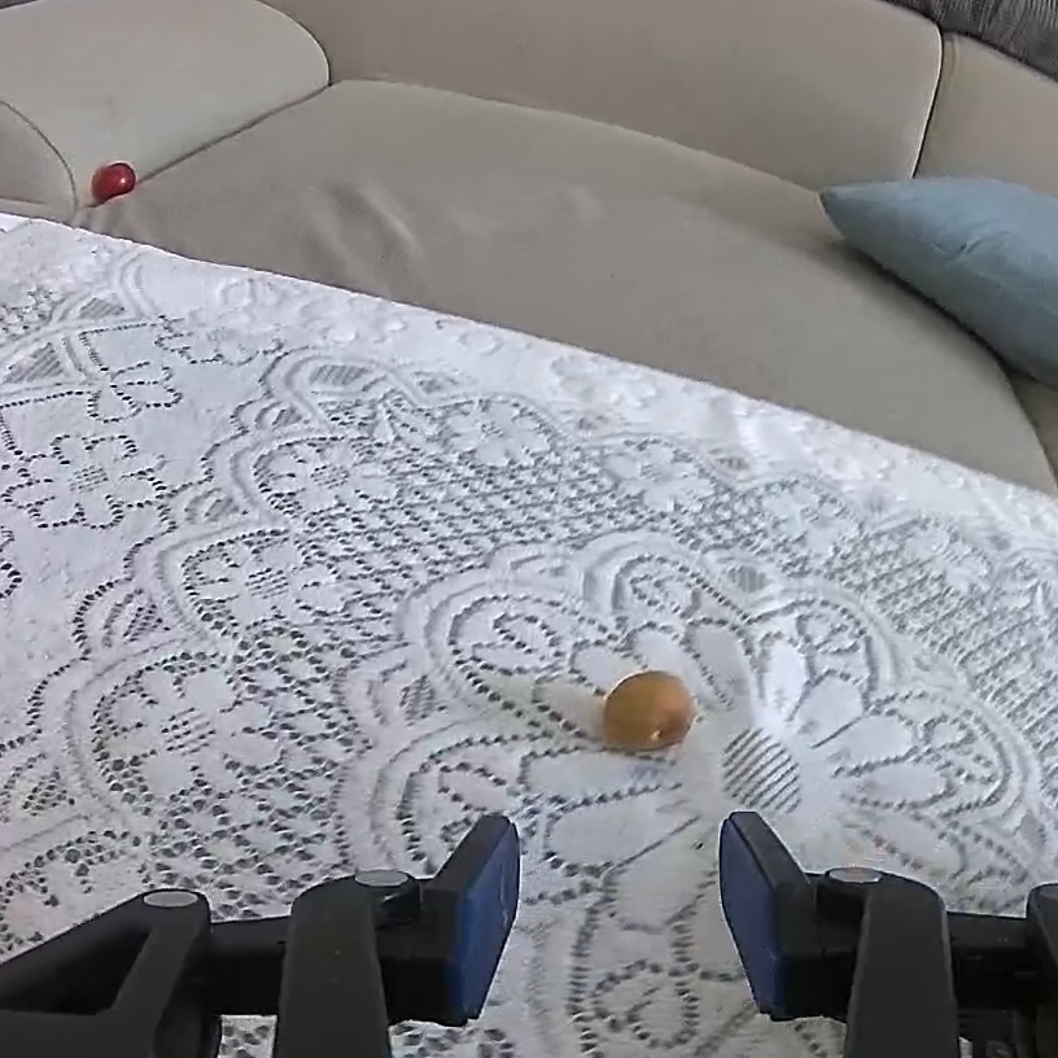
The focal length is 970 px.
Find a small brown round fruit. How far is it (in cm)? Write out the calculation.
Position in the image: (647, 715)
Opposite edges: (604, 711), (694, 711)
Apparent size = 694 - 604 = 90 px
Actual size ≈ 2.8 cm
Distance = focal length · actual size / apparent size = 970 · 2.8 / 90 = 30.2 cm
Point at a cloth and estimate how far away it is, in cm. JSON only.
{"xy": [121, 568], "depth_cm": 30.0}
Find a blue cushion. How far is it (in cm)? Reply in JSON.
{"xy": [1057, 288], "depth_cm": 69.9}
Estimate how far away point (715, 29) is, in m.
1.047
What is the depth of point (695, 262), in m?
0.678
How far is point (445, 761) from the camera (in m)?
0.281
